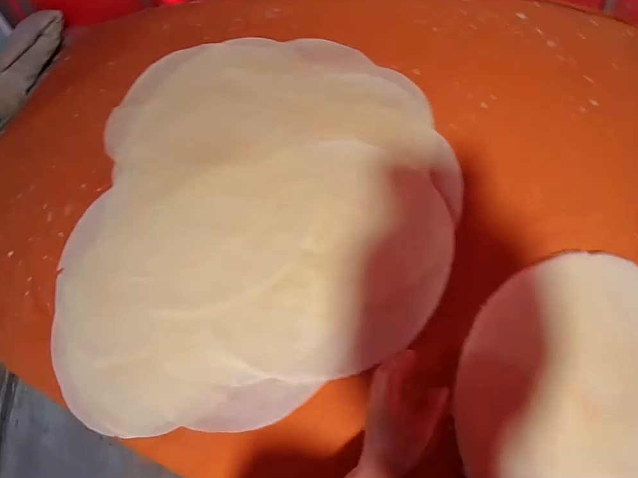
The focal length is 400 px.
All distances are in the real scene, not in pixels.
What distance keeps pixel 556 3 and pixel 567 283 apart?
0.860 metres

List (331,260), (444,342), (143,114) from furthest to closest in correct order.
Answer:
(143,114) > (331,260) > (444,342)

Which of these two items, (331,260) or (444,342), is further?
(331,260)

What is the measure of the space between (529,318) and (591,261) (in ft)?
0.449

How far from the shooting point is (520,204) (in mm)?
518

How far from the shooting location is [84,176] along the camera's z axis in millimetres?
767

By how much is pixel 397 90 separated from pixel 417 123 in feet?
0.284

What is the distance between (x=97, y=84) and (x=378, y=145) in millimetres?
882

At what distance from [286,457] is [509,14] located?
1.024 m

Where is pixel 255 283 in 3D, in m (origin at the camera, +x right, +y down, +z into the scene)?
(-0.087, 0.059, 0.533)

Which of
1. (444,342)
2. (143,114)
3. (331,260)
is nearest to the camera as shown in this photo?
(444,342)

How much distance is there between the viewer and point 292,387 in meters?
0.465

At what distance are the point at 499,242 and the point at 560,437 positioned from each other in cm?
27.2

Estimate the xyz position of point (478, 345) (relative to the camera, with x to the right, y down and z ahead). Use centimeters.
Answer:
(18.8, 12.3, 42.7)

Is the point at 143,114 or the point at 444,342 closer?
the point at 444,342

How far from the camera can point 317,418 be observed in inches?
17.28

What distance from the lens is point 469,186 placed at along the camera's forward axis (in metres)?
0.549

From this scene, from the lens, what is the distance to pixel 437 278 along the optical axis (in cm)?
48.7

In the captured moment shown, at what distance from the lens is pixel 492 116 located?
0.611m

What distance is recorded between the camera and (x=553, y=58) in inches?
26.35

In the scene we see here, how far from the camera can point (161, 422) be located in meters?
0.467

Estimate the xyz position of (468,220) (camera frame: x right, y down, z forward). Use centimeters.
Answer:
(20.8, -3.0, 52.9)
